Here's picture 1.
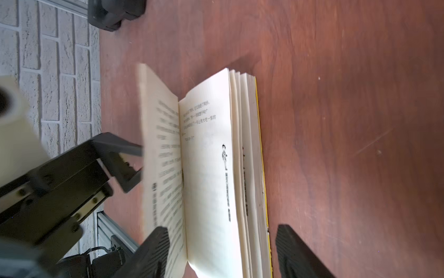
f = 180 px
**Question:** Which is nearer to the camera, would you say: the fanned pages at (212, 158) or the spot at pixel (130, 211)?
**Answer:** The fanned pages at (212, 158)

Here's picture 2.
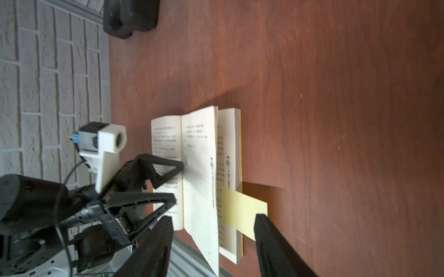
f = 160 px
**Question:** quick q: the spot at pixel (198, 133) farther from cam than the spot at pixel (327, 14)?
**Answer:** Yes

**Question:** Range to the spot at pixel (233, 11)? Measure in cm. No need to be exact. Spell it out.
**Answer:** Twenty-three centimetres

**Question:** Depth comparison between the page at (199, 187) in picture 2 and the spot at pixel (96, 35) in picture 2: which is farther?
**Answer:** The spot at pixel (96, 35) in picture 2

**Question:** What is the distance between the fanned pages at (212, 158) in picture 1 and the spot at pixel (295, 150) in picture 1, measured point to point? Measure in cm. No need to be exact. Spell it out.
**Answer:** Eight centimetres

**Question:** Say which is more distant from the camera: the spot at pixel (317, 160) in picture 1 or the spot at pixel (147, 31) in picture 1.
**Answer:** The spot at pixel (147, 31) in picture 1

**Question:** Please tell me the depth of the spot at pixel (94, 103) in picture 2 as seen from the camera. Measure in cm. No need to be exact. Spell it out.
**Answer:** Sixty-nine centimetres

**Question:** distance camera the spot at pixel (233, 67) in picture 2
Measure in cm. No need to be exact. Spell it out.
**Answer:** Twenty-four centimetres

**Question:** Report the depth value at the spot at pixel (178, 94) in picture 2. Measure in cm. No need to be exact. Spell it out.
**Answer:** Thirty-three centimetres

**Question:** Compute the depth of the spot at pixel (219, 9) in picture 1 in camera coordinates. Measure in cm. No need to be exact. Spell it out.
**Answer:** Twenty-one centimetres

